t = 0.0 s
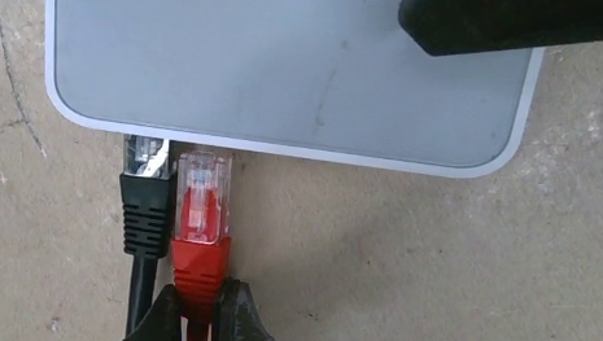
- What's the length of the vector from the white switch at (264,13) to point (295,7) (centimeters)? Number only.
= 0.6
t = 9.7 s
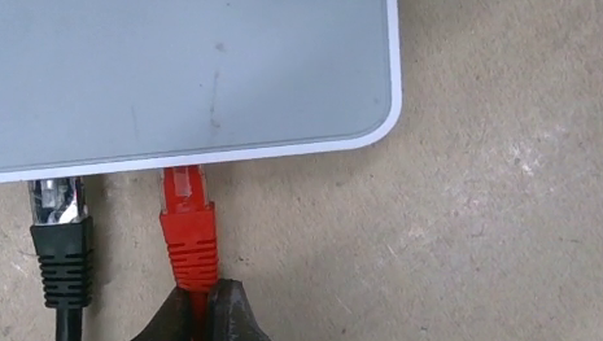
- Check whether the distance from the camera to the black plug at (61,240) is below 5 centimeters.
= no
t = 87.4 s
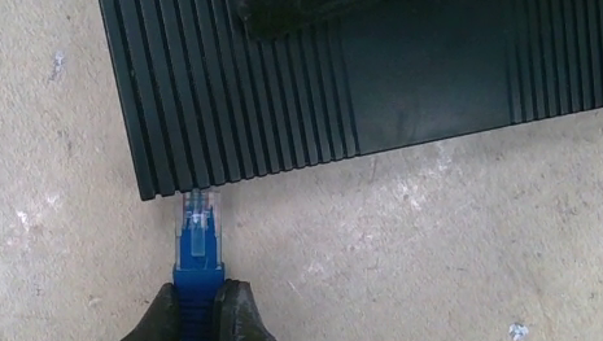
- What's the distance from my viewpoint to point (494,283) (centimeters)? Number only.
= 17.2
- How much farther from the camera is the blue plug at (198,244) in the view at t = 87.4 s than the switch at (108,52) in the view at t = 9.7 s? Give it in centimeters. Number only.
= 2.0
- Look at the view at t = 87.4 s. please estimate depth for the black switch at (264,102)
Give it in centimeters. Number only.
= 12.1
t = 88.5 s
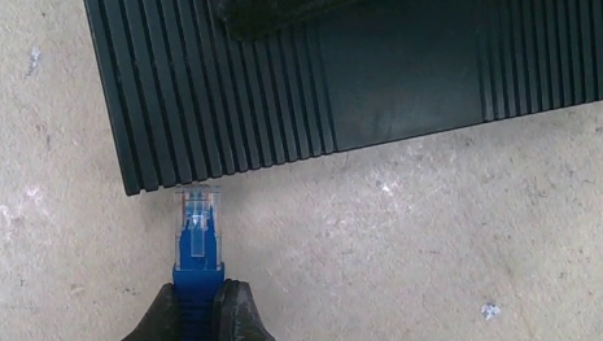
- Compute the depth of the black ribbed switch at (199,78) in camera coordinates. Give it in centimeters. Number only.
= 12.1
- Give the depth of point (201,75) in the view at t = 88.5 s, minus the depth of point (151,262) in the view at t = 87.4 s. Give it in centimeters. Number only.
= -2.4
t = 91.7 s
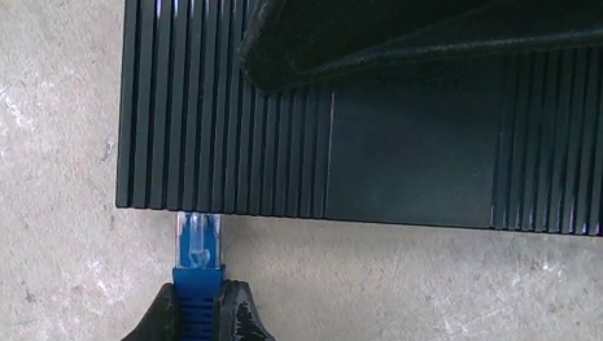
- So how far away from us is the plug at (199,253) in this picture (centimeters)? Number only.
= 13.6
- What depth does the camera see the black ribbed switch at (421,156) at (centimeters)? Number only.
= 13.2
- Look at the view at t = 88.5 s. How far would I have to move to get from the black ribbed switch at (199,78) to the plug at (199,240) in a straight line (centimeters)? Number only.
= 4.0
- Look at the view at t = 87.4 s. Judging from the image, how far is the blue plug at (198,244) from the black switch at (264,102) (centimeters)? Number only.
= 4.0
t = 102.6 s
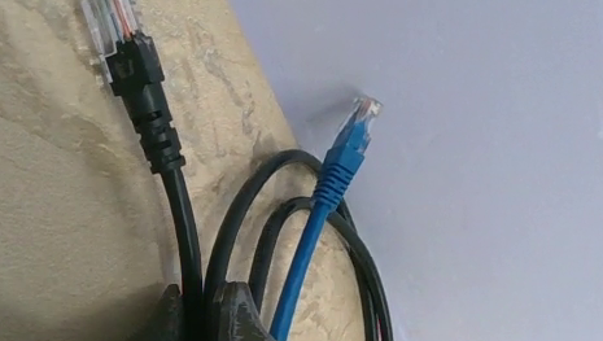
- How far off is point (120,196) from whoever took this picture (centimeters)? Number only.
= 13.4
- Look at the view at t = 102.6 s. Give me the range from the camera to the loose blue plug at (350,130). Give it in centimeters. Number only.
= 20.2
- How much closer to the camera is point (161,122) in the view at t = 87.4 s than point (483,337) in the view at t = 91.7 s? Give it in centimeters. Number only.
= 4.4
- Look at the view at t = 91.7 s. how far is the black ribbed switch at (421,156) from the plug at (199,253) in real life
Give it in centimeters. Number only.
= 5.8
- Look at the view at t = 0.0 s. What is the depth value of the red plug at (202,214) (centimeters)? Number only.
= 13.1
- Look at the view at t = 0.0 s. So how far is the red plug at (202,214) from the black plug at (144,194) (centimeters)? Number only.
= 1.6
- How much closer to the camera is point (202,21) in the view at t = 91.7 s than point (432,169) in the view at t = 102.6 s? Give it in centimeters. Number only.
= 8.4
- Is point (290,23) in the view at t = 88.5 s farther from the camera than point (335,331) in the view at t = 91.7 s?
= no
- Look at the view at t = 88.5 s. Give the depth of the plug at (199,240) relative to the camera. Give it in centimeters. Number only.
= 13.6
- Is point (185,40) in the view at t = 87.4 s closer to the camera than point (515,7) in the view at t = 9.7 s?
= yes
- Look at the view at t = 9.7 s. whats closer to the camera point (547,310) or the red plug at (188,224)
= red plug at (188,224)
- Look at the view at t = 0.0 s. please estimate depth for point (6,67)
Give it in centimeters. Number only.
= 14.1
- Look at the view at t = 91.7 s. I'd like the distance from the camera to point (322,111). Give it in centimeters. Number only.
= 13.1
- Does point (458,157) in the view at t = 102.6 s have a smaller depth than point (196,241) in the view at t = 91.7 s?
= no
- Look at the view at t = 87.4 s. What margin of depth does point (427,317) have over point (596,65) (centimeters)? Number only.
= 2.7
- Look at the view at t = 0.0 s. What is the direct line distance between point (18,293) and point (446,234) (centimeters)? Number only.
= 12.4
